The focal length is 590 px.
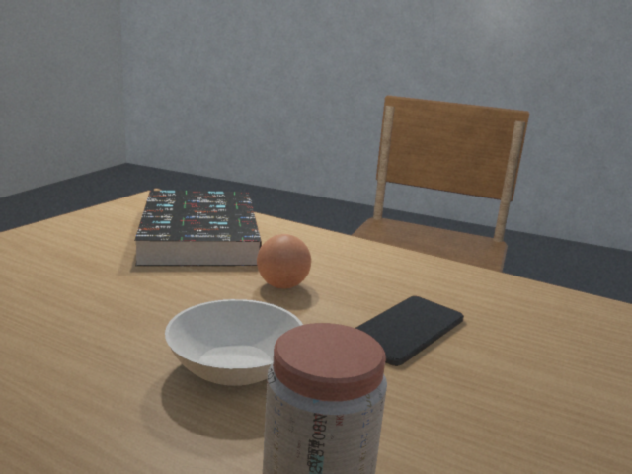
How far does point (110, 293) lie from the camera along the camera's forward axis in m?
0.674

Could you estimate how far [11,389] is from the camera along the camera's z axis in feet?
1.622

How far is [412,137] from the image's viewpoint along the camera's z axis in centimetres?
178.5

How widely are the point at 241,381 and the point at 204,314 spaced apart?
0.107 m

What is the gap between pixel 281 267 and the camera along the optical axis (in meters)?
0.684

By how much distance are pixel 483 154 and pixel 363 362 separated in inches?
59.07

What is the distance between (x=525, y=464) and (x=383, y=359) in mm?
198

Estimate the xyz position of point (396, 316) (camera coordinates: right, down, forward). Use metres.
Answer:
(0.090, 0.089, 0.655)

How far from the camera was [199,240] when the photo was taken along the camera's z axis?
757mm

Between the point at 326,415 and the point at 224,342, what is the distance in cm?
27.8

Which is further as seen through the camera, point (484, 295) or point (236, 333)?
point (484, 295)

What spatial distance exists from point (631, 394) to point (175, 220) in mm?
590

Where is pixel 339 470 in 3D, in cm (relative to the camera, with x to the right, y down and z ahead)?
(1.3, 13.3, 33.3)

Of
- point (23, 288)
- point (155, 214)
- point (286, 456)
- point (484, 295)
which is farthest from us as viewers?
point (155, 214)

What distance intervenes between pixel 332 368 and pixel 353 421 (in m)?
0.031

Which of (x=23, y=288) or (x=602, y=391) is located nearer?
(x=602, y=391)

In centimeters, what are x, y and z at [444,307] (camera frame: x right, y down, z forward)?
(15.1, 8.3, 68.6)

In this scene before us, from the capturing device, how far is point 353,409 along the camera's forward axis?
1.058 feet

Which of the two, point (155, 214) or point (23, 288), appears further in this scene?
point (155, 214)

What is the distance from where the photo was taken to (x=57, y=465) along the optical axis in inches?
16.41

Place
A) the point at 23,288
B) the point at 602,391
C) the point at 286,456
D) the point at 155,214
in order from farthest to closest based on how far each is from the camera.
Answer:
1. the point at 155,214
2. the point at 23,288
3. the point at 602,391
4. the point at 286,456

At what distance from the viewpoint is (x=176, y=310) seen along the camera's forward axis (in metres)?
0.648

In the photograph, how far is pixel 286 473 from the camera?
34.0 centimetres
